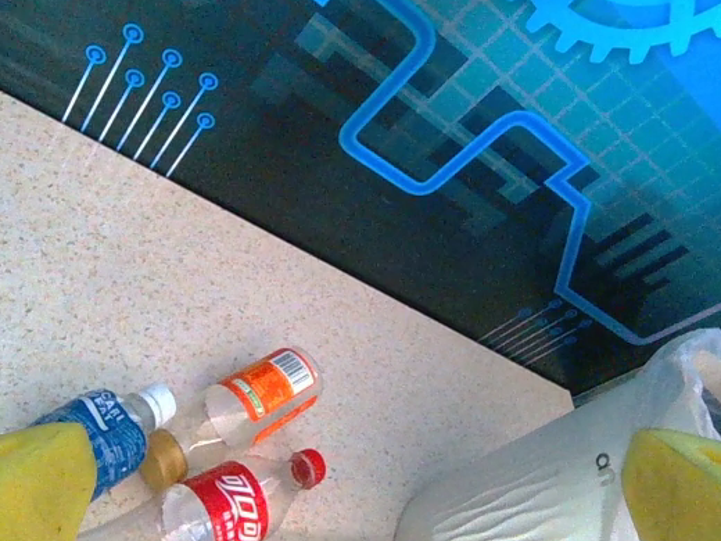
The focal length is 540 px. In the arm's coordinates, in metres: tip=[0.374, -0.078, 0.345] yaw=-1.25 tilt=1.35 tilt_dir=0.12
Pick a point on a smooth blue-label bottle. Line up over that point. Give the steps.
Smooth blue-label bottle: pixel (117, 436)
Going straight down, the gripper lands: below the image
Gap right in the image ~ 0.031 m
Gap up in the image ~ 0.117 m
Image right, in the arm's axes = (cos(yaw), sin(yaw)) = (cos(-1.25), sin(-1.25)) = (0.315, -0.949)
Image up, in the arm's axes = (-sin(yaw), cos(yaw)) = (0.949, 0.315)
Move = gap right * image right + gap up * image up = 0.031 * (0.315, -0.949) + 0.117 * (0.949, 0.315) = (0.121, 0.007) m
New position = tip + move = (0.374, -0.078) + (0.121, 0.007) = (0.495, -0.071) m
Distance to move = sqrt(0.121**2 + 0.007**2) = 0.121 m
Lined up already (within 0.02 m)? 0.121 >= 0.02, so no
